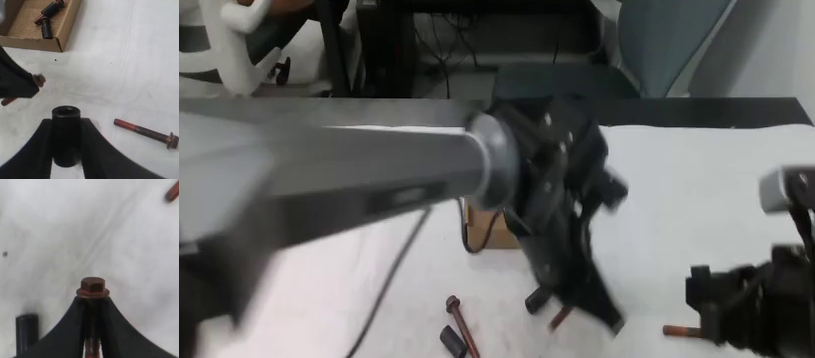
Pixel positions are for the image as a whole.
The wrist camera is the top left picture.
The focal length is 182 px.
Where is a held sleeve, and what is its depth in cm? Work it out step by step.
Pixel: (65, 138)
Opposite edges: (66, 105), (66, 167)
Apparent span = 167 - 105 = 62 px
Physical span ~ 3.7 cm
Distance from the camera = focal length * physical span / apparent span = 182 * 3.7 / 62 = 10.9 cm
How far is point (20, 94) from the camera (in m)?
0.22
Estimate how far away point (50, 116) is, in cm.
28.9
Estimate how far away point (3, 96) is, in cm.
20.4
